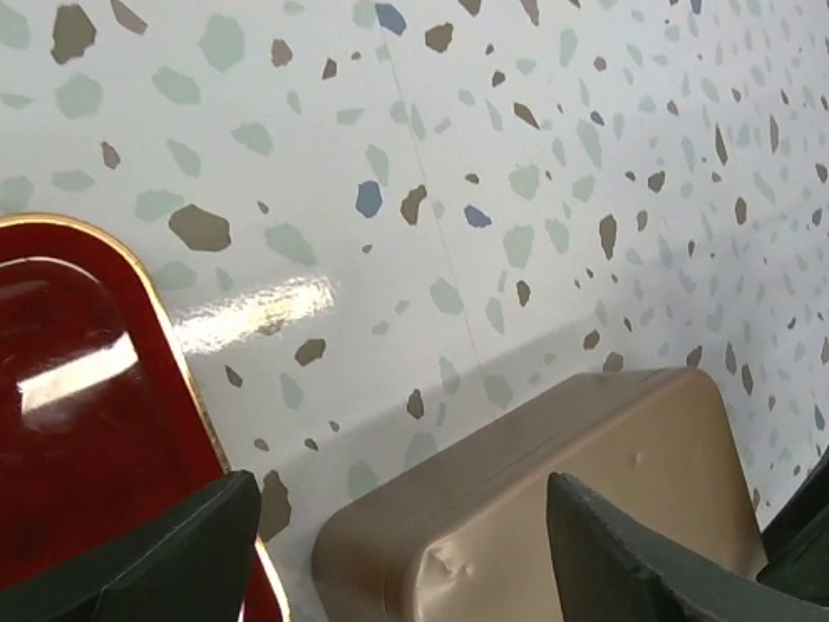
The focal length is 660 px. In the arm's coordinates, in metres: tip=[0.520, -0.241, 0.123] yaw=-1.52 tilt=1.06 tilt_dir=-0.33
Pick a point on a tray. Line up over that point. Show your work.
Tray: at (25, 421)
Where the gripper would land: (249, 469)
Offset right in the picture ≈ -0.069 m
Offset up in the picture ≈ 0.016 m
Picture right, in the arm's axes = (cos(yaw), sin(yaw)) = (cos(-1.52), sin(-1.52)) = (0.051, -0.999)
Picture up, in the arm's axes = (-sin(yaw), cos(yaw)) = (0.999, 0.051)
Move = offset right × picture right + offset up × picture up = -0.069 × (0.051, -0.999) + 0.016 × (0.999, 0.051) = (0.012, 0.070) m
Target = tip + move = (0.520, -0.241) + (0.012, 0.070) = (0.532, -0.171) m
Length of the move = √(0.012² + 0.070²) = 0.071 m
Lined up before moving (within 0.02 m)? 0.071 ≥ 0.02, so no
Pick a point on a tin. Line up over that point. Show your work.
Tin: at (496, 616)
Where the gripper would land: (249, 469)
Offset right in the picture ≈ 0.059 m
Offset up in the picture ≈ -0.045 m
Picture right, in the arm's axes = (cos(yaw), sin(yaw)) = (cos(-1.52), sin(-1.52)) = (0.051, -0.999)
Picture up, in the arm's axes = (-sin(yaw), cos(yaw)) = (0.999, 0.051)
Move = offset right × picture right + offset up × picture up = 0.059 × (0.051, -0.999) + (-0.045) × (0.999, 0.051) = (-0.042, -0.061) m
Target = tip + move = (0.520, -0.241) + (-0.042, -0.061) = (0.478, -0.302) m
Length of the move = √((-0.042)² + (-0.061)²) = 0.074 m
Lined up before moving (within 0.02 m)? 0.074 ≥ 0.02, so no
